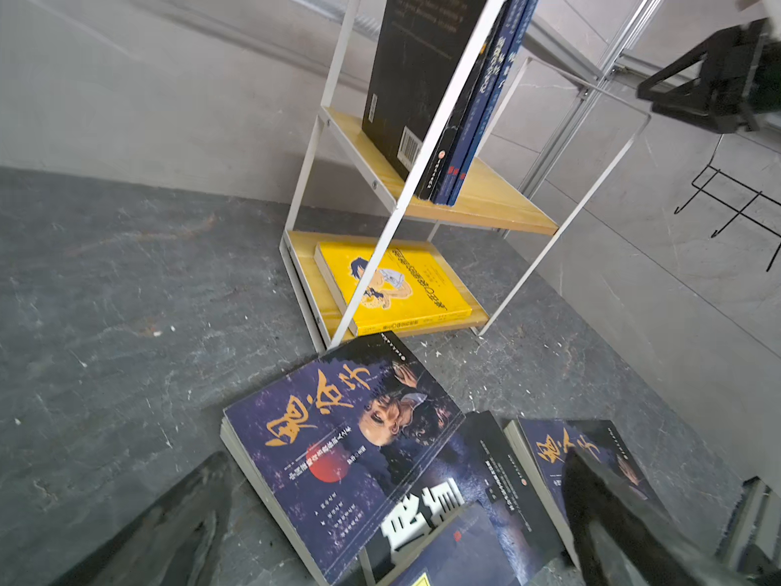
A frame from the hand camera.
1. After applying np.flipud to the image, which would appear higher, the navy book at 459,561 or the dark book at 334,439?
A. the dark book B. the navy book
B
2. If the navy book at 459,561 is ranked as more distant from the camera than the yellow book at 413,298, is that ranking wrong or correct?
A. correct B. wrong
B
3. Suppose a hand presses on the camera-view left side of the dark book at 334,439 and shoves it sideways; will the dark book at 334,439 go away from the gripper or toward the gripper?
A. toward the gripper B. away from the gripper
A
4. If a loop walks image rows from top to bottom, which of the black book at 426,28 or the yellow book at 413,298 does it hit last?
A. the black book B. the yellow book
B
